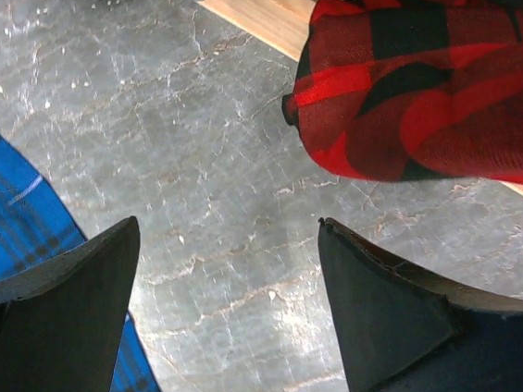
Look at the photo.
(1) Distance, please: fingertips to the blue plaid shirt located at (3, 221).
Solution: 8.4 in
